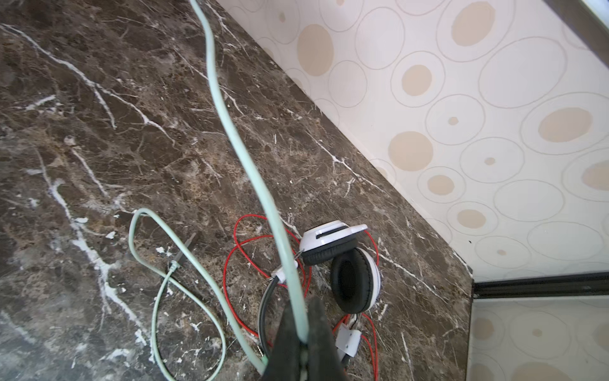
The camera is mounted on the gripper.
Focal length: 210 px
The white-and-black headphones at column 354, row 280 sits 13.6 in from the camera.
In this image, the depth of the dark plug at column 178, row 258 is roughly 12.4 in.
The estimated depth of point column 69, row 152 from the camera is 12.1 in.
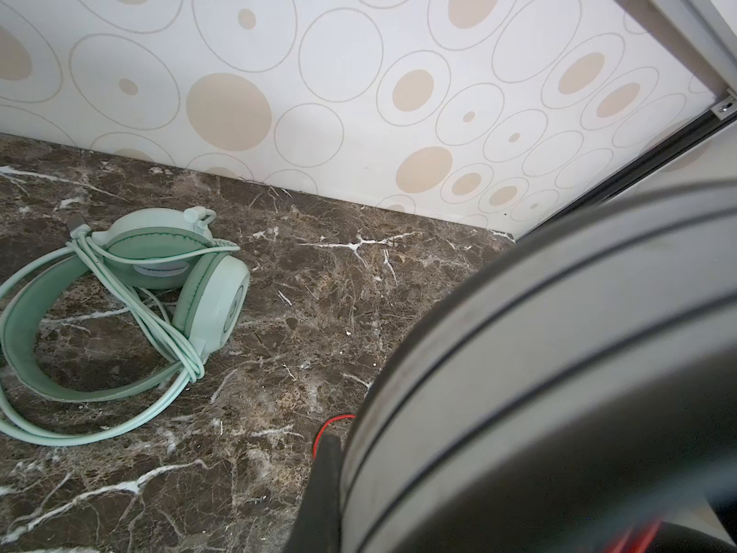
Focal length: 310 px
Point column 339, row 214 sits 21.7 in from the camera.
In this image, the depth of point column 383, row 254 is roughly 22.1 in.
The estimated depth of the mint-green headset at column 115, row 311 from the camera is 12.5 in.
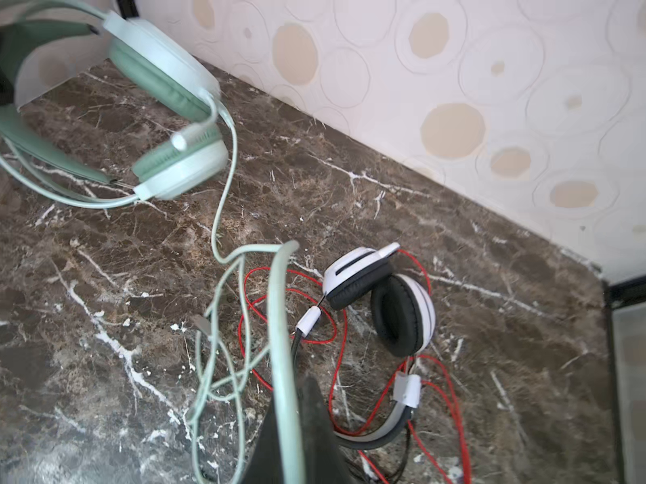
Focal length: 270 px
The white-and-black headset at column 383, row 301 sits 15.6 in from the camera.
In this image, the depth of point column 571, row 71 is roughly 15.7 in.
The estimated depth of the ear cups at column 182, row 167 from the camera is 9.9 in.
